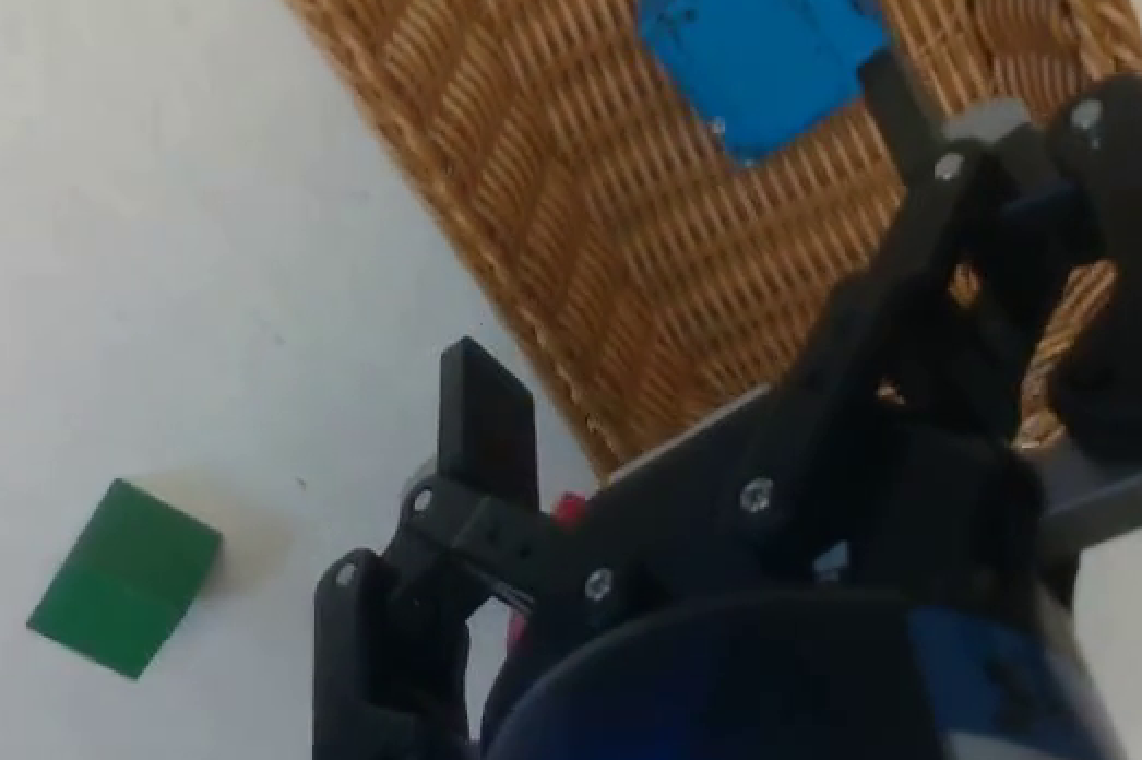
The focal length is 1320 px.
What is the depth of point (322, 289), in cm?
48.5
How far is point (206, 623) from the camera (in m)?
0.60
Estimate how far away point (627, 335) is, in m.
0.44
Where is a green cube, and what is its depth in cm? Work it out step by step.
Pixel: (134, 571)
Endpoints: (85, 653), (172, 509)
Apparent span = sqrt((172 - 85)^2 + (653 - 509)^2) = 168 px
Actual span ≈ 6.6 cm
Distance = focal length * actual span / apparent span = 1320 * 6.6 / 168 = 51.9 cm
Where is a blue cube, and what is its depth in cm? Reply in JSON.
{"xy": [760, 22], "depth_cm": 34.0}
